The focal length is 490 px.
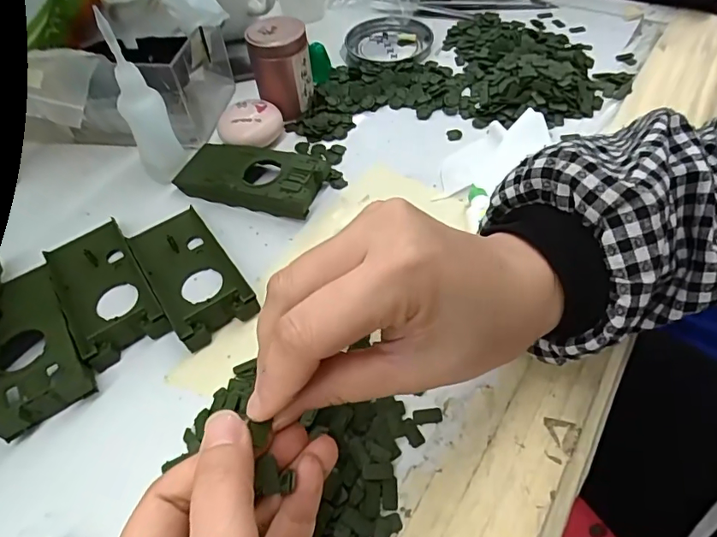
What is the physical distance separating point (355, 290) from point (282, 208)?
0.183 m

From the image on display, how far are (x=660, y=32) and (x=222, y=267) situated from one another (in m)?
0.434

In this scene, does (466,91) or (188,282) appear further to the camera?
(466,91)

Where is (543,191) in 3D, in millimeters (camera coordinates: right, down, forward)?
(81, -34, 216)

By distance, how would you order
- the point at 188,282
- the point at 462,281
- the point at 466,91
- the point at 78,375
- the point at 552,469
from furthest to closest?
the point at 466,91
the point at 188,282
the point at 78,375
the point at 552,469
the point at 462,281

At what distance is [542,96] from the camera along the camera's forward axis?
1.231 feet

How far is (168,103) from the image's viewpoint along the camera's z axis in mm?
353

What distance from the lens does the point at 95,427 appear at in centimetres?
25.5

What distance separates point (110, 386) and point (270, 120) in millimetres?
214

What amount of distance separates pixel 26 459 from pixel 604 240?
0.286m

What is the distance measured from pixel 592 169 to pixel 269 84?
0.856 feet

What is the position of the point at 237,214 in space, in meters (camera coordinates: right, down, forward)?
(-0.084, -0.038, 0.342)

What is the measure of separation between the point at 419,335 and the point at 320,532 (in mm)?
105

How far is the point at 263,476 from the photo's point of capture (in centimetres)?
18.4

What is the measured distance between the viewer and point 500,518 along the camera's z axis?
21.5cm

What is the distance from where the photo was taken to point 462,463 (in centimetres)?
23.0

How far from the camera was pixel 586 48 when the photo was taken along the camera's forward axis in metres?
0.434

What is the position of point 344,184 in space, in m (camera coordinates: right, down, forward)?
(-0.010, -0.060, 0.350)

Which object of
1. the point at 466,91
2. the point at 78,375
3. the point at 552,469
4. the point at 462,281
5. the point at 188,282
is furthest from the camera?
the point at 466,91

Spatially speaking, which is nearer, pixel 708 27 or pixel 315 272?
pixel 315 272

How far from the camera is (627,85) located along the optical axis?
390 mm

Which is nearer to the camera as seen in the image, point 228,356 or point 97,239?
point 228,356

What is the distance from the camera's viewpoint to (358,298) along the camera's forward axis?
15.3 cm
